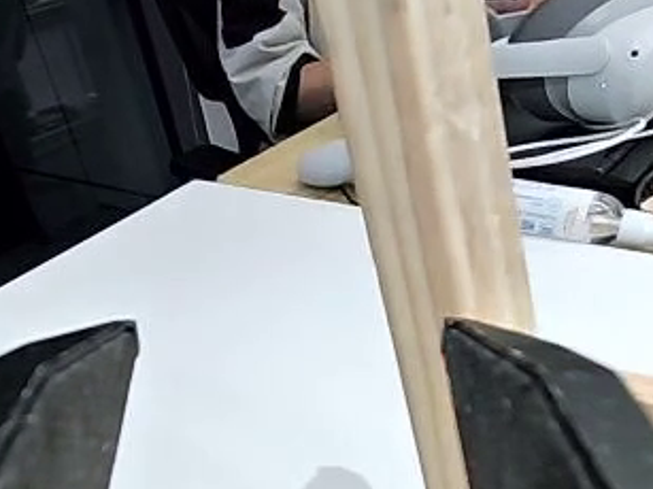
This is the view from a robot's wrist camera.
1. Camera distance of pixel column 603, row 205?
Around 43.7 cm.
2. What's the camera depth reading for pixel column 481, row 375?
Roughly 8.7 cm from the viewpoint.
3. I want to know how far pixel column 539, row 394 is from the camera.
Close to 7.0 cm.
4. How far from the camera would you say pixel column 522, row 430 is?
7.2 cm or so.
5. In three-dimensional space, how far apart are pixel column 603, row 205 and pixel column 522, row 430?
Somewhere around 40.0 cm.
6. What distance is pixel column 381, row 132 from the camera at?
11.7 cm or so.
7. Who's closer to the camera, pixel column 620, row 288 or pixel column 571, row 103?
Closer: pixel column 620, row 288
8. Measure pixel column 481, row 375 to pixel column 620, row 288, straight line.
Close to 34.0 cm.
